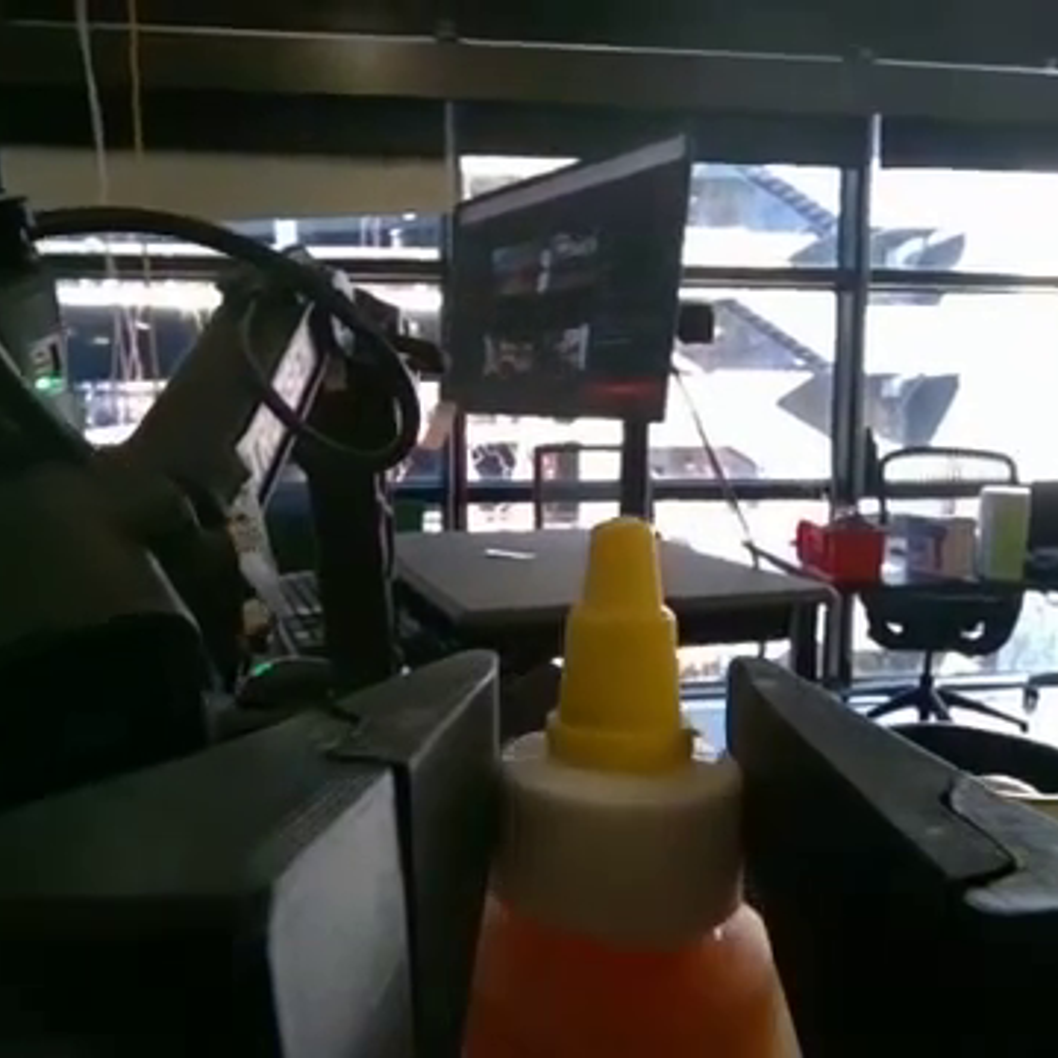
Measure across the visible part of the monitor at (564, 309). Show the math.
Actual span ≈ 32.5 cm
Edge pixels: (561, 417), (568, 167)
Span in the image = √((568 - 561)² + (417 - 167)²) = 250 px
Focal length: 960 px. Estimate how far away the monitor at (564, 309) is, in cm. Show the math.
Distance from the camera = focal length · actual span / span in the image = 960 · 32.5 / 250 = 124.8 cm
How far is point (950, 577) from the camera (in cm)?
244.2
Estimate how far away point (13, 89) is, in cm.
348.6
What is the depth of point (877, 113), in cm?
355.2
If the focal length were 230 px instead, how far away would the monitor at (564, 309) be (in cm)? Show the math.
Distance from the camera = focal length · actual span / span in the image = 230 · 32.5 / 250 = 29.9 cm
